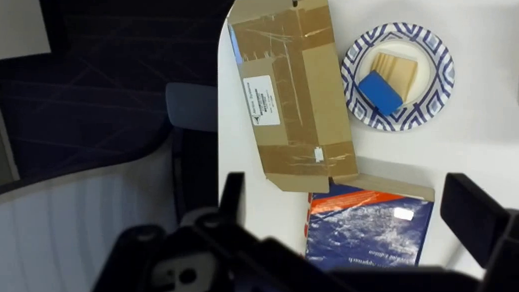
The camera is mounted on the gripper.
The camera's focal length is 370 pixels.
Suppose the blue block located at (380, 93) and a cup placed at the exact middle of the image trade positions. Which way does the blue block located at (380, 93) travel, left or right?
Left.
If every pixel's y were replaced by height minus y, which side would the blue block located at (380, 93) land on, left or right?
Right.
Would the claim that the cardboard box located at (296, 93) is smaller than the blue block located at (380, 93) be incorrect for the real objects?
Yes.
